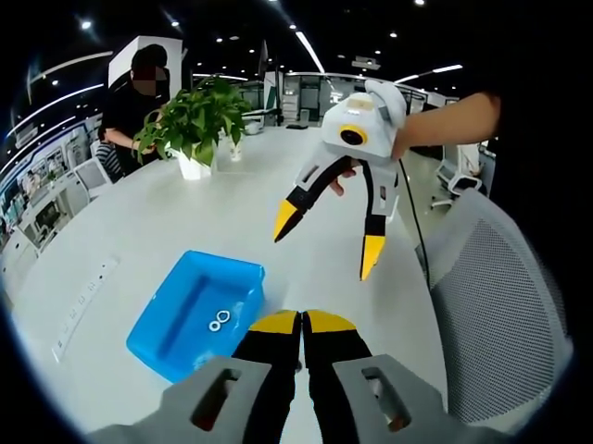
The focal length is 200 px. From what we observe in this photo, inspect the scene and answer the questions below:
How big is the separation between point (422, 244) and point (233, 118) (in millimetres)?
567

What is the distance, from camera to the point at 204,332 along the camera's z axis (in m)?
0.194

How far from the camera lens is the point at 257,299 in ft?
0.702

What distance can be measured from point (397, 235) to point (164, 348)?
43.8 centimetres

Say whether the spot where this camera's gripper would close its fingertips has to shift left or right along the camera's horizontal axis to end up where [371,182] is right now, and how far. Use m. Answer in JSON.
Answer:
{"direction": "right", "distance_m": 0.074}

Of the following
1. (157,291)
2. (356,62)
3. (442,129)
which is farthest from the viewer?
(356,62)

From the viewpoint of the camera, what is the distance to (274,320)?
93 millimetres

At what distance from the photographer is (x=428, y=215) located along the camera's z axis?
1.857m

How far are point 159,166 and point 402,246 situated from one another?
1.039 m

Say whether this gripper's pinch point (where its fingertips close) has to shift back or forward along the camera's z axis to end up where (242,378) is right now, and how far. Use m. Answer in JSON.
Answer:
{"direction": "back", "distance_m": 0.071}

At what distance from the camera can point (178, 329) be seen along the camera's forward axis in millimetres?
189

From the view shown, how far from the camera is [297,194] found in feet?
0.741

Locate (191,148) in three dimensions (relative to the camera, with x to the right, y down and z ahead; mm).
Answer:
(-302, -207, 454)

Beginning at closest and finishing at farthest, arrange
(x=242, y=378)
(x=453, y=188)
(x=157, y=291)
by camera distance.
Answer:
1. (x=242, y=378)
2. (x=157, y=291)
3. (x=453, y=188)

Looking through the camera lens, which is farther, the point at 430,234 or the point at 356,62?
the point at 356,62

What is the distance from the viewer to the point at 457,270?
9.25 inches

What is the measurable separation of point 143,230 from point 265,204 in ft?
1.027

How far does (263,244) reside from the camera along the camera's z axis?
0.338m

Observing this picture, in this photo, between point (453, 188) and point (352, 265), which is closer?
point (352, 265)

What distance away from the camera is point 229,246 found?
0.331 m

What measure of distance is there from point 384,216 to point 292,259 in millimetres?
169

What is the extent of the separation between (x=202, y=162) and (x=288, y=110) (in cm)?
567.9

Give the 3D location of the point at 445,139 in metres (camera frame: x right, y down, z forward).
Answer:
(0.222, -0.129, 0.220)

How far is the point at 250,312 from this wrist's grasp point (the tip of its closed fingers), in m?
0.109

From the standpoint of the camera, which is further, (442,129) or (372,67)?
(372,67)

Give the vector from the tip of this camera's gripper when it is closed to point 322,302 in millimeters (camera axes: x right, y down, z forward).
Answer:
(26, 47, 131)

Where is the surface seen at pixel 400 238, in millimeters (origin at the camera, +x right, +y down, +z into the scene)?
(201, 30, 357)
